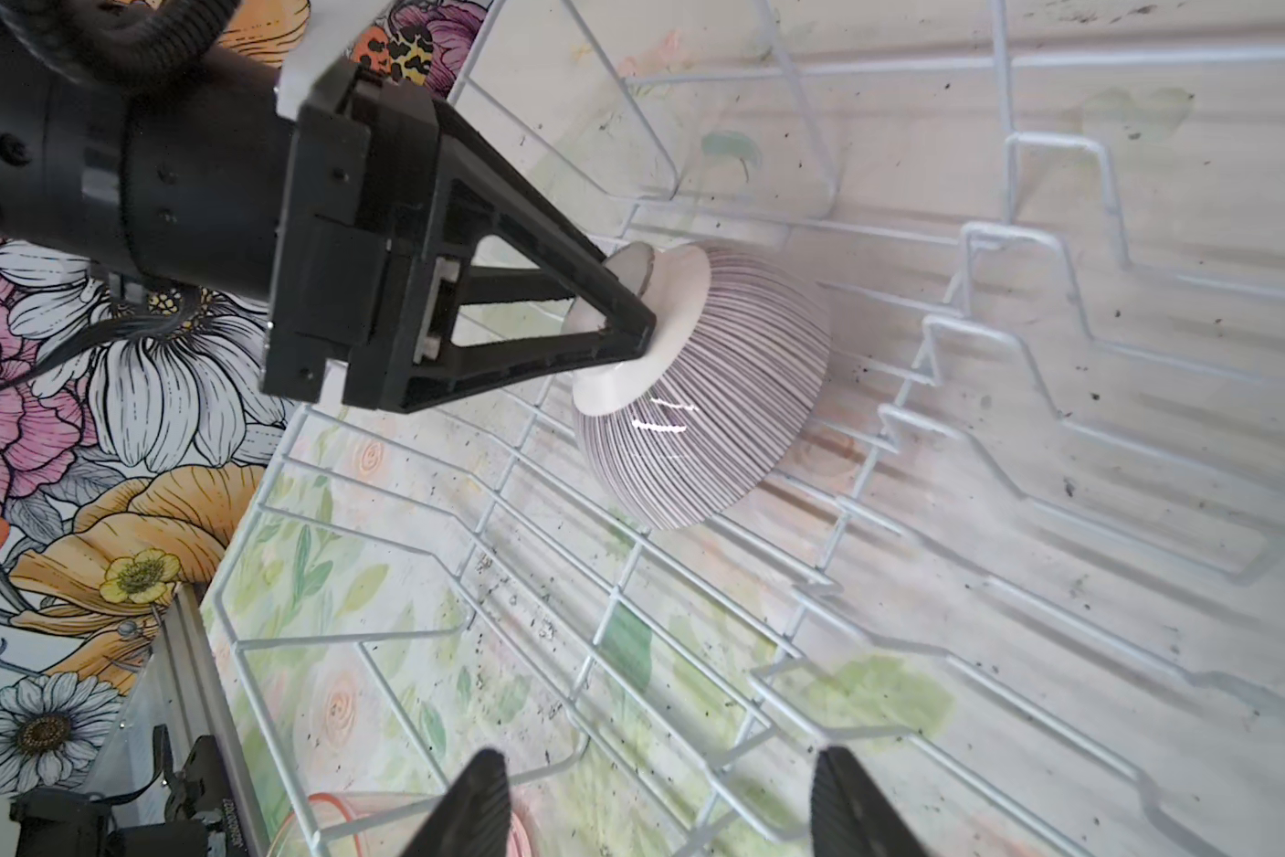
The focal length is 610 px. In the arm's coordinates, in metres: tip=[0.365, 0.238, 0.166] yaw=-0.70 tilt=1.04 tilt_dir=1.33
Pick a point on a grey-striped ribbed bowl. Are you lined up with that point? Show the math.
Grey-striped ribbed bowl: pixel (685, 450)
Where the gripper would land if lowered straight down: (923, 750)
Gap right in the image ≈ -0.037 m
Gap up in the image ≈ 0.083 m
Image right, in the arm's axes = (cos(yaw), sin(yaw)) = (cos(-0.70), sin(-0.70)) = (0.765, -0.644)
Image up, in the arm's axes = (-sin(yaw), cos(yaw)) = (0.644, 0.765)
Move = gap right × image right + gap up × image up = -0.037 × (0.765, -0.644) + 0.083 × (0.644, 0.765) = (0.025, 0.087) m
Goal = tip + move = (0.365, 0.238) + (0.025, 0.087) = (0.390, 0.325) m
Distance to move = √(0.025² + 0.087²) = 0.091 m
Lined up (within 0.02 m)? 0.091 ≥ 0.02, so no
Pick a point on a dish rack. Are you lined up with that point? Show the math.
Dish rack: pixel (1135, 556)
Where the gripper would land if lowered straight down: (923, 750)
Gap right in the image ≈ 0.072 m
Gap up in the image ≈ 0.051 m
Image right, in the arm's axes = (cos(yaw), sin(yaw)) = (cos(-0.70), sin(-0.70)) = (0.765, -0.644)
Image up, in the arm's axes = (-sin(yaw), cos(yaw)) = (0.644, 0.765)
Move = gap right × image right + gap up × image up = 0.072 × (0.765, -0.644) + 0.051 × (0.644, 0.765) = (0.088, -0.007) m
Goal = tip + move = (0.365, 0.238) + (0.088, -0.007) = (0.453, 0.231) m
Distance to move = √(0.088² + (-0.007)²) = 0.088 m
Lined up (within 0.02 m)? 0.088 ≥ 0.02, so no
